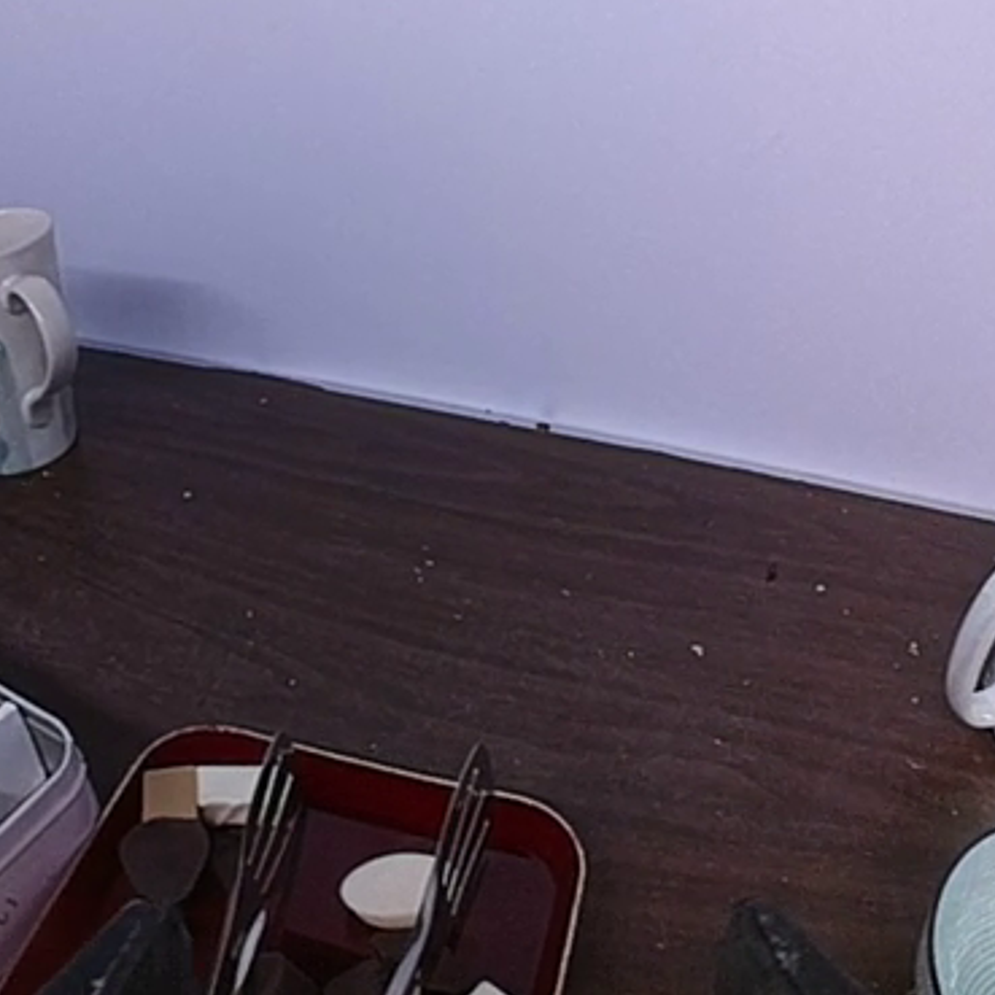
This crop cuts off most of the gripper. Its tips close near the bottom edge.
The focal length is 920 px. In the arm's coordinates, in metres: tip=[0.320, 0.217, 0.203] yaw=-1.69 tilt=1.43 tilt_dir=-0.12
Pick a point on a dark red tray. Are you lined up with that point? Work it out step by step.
Dark red tray: pixel (370, 810)
Going straight down, the gripper lands: below the image
Gap right in the image ≈ -0.024 m
Gap up in the image ≈ 0.145 m
Image right, in the arm's axes = (cos(yaw), sin(yaw)) = (cos(-1.69), sin(-1.69)) = (-0.119, -0.993)
Image up, in the arm's axes = (-sin(yaw), cos(yaw)) = (0.993, -0.119)
Move = gap right * image right + gap up * image up = -0.024 * (-0.119, -0.993) + 0.145 * (0.993, -0.119) = (0.147, 0.007) m
New position = tip + move = (0.320, 0.217) + (0.147, 0.007) = (0.467, 0.224) m
Length of the move = sqrt(0.147^2 + 0.007^2) = 0.147 m
Lined up (within 0.02 m)? 0.147 >= 0.02, so no
